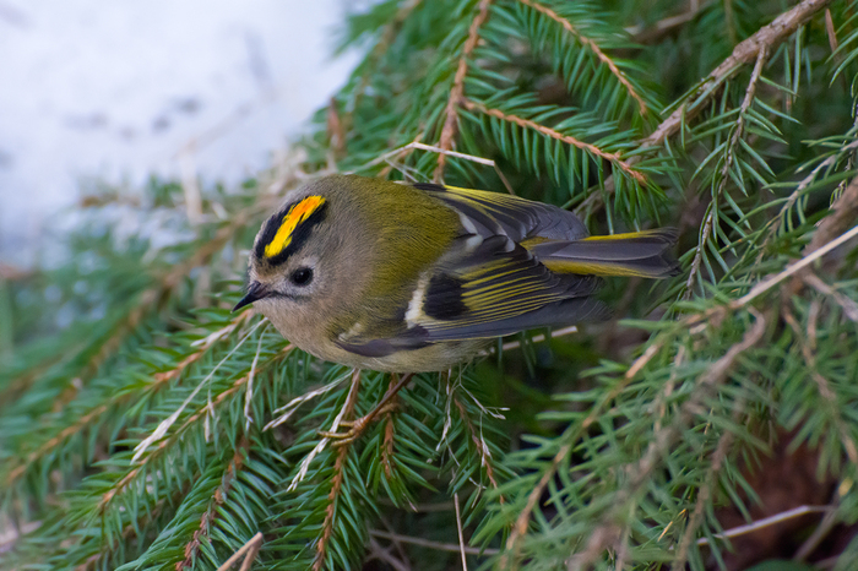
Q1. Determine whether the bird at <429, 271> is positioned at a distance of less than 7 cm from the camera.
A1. no

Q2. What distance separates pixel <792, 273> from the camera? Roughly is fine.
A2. 11 cm

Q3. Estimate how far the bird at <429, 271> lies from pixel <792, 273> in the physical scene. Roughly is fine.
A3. 8 cm

